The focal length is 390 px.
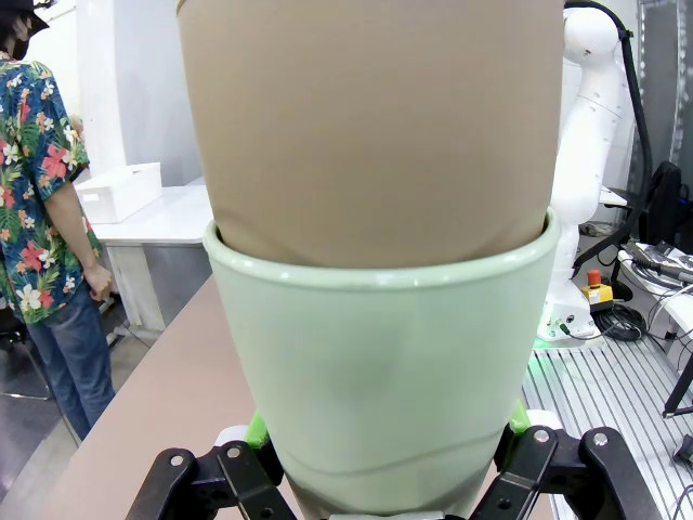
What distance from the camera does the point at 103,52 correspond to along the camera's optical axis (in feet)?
4.697

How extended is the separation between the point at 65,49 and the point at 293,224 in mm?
3466

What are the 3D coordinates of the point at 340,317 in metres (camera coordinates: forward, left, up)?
(0.064, 0.001, -0.008)

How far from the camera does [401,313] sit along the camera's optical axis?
0.062 metres

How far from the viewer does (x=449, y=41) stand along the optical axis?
49 mm

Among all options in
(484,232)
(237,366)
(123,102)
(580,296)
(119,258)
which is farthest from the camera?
(119,258)

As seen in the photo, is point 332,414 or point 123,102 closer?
point 332,414

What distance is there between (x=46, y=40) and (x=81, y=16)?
4.810 feet

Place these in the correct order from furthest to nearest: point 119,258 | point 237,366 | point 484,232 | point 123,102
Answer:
point 119,258 → point 123,102 → point 237,366 → point 484,232

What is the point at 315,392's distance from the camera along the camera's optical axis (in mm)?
73

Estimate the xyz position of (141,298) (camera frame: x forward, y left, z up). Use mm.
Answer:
(2053, 1191, -178)

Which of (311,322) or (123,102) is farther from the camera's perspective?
(123,102)

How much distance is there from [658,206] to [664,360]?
74.93 inches

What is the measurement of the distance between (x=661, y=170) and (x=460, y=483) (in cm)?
289.8

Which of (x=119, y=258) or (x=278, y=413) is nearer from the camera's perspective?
(x=278, y=413)

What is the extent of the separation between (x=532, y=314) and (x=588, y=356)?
878 mm

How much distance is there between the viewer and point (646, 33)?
8.519 ft

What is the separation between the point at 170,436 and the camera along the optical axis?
0.451 metres

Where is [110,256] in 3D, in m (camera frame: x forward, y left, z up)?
(1.949, 1.339, 0.064)

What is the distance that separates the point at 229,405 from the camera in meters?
0.508

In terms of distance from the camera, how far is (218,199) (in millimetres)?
71

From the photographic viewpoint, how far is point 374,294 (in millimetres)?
61

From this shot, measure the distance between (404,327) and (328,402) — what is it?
23mm
